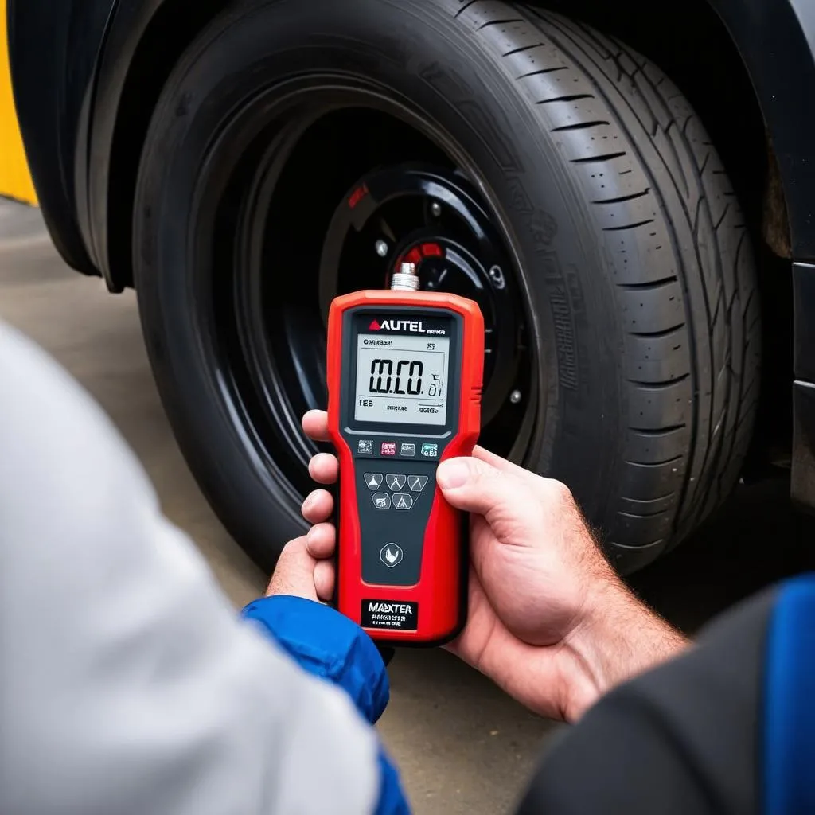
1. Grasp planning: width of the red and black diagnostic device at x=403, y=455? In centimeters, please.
8 cm
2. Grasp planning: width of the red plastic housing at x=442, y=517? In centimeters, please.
8 cm
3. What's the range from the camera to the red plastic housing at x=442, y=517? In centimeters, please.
94 cm
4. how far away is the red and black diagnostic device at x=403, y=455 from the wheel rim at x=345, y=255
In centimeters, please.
32 cm
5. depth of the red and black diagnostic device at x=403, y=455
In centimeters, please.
95 cm
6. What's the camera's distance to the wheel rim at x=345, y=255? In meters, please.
1.23 m
